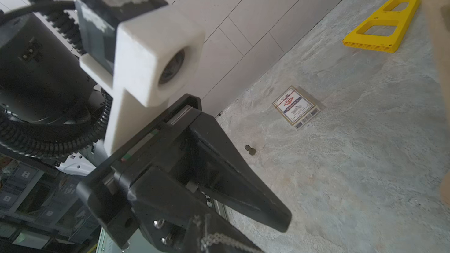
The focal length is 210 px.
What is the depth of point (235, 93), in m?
0.722
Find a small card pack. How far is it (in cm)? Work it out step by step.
Pixel: (295, 107)
Endpoints: (283, 93), (308, 120)
Span in the image = sqrt((308 - 283)**2 + (120 - 93)**2) = 37 px
Physical span ~ 8.3 cm
Depth = focal length * physical span / span in the image = 210 * 8.3 / 37 = 47.1 cm
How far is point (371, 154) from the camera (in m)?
0.314
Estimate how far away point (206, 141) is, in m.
0.138
